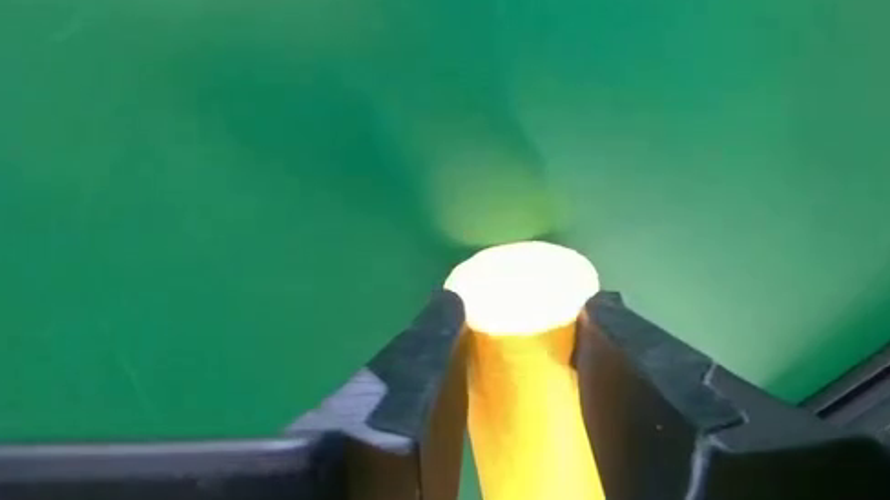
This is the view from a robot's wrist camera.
**What is the lateral distance, with direction, from the gripper tips to the yellow cylinder block at (x=518, y=376)? In mm, please. Roughly is fine. Number only. Use signs: + is right.**
-2

